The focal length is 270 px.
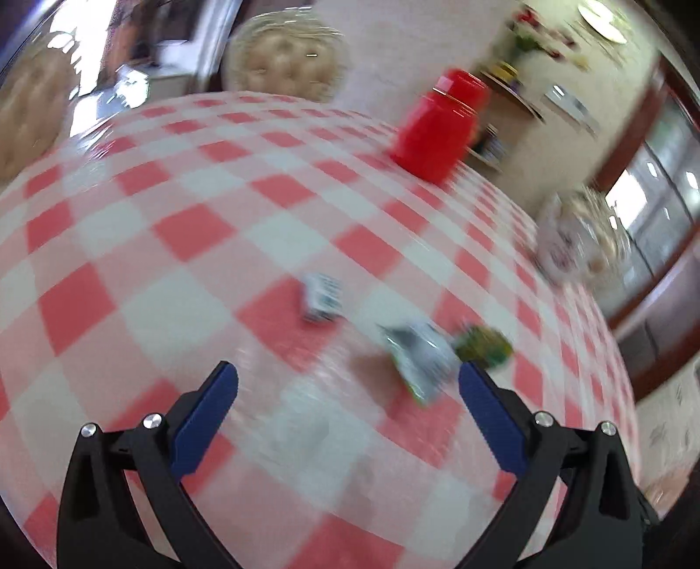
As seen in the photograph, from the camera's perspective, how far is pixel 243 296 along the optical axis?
0.544 feet

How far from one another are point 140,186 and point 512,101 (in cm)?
139.9

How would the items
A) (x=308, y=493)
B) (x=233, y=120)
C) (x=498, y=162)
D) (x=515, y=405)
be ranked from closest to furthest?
1. (x=515, y=405)
2. (x=308, y=493)
3. (x=233, y=120)
4. (x=498, y=162)

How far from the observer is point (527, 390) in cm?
21.5

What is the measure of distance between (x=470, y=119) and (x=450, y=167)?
4.18 inches

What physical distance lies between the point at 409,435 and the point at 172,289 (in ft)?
0.577

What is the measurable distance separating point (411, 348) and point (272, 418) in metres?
0.089

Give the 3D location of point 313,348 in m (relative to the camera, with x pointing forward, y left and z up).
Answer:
(0.163, 0.022, -0.037)

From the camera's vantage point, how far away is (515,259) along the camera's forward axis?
0.410 meters

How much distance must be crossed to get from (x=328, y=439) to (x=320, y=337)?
0.065m

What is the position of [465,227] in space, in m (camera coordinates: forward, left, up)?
(0.394, -0.186, 0.097)

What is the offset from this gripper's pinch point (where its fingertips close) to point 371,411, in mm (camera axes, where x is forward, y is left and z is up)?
(19, -14, -39)

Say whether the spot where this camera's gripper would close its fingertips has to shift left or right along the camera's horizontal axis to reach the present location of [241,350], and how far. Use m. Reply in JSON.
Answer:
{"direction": "left", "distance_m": 0.061}

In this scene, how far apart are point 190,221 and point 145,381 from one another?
133 mm

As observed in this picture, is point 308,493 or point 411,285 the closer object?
point 308,493

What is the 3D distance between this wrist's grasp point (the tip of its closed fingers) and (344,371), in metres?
0.035

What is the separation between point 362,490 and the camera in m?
0.115

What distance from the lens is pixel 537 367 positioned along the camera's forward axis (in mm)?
245

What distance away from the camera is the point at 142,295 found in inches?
5.24

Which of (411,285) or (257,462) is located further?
(411,285)

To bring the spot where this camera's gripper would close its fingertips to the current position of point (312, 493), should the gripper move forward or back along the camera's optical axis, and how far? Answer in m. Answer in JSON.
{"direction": "back", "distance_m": 0.025}

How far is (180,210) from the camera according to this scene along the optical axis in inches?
7.44

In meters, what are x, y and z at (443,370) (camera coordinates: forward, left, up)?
(0.153, -0.058, -0.051)

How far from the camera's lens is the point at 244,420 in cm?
11.8

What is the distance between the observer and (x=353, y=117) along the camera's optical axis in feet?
2.046

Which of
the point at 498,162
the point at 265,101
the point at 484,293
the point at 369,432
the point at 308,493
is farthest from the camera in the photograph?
the point at 498,162

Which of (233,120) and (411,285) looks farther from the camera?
(233,120)
